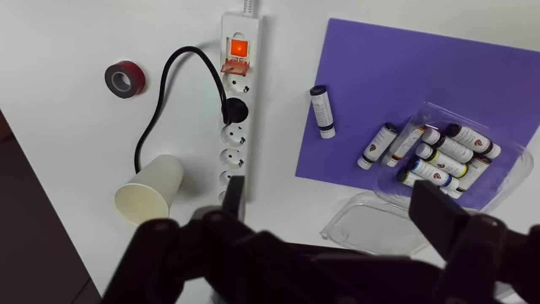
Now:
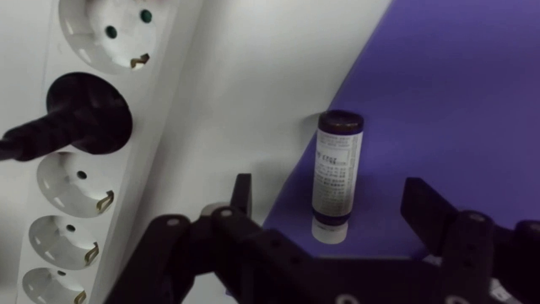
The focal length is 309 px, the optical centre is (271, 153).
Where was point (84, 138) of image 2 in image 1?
[232, 119]
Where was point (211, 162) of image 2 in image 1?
[275, 118]
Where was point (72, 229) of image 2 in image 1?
[231, 155]
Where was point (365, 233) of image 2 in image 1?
[346, 132]
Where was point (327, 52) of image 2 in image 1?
[306, 65]
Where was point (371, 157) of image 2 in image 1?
[336, 100]
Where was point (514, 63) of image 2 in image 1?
[377, 50]
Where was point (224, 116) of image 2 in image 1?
[275, 99]
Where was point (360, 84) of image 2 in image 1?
[322, 73]
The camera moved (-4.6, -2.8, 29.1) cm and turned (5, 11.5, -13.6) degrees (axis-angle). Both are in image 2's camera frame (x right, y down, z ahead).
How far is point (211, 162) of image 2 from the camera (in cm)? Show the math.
Match in image 1: (275, 118)
Lens distortion: small
With the camera's turn undone = (275, 118) rotated by (-5, -11.5, 13.6) degrees = (218, 139)
Disparity in y = 139 − 162 = -23 px
Pixels from centre = 139 − 153 = -14 px
Depth = (focal length × move down − pixels from centre × move ahead) / disparity = (309 × (-2.8) − (-14) × 29.1) / (-23) = (-865.2 − (-407.4)) / (-23) = -457.8 / (-23) = 19.9 cm
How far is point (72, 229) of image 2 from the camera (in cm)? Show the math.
Match in image 1: (231, 155)
Lens distortion: small
With the camera's turn undone = (231, 155) rotated by (-5, -11.5, 13.6) degrees = (163, 165)
Disparity in x = 163 − 72 = 91 px
Pixels from centre = 163 − 271 = -108 px
Depth = (focal length × move right − pixels from centre × move ahead) / disparity = (309 × (-4.6) − (-108) × 29.1) / 91 = (-1421.4 − (-3142.8)) / 91 = 1721.4 / 91 = 18.9 cm
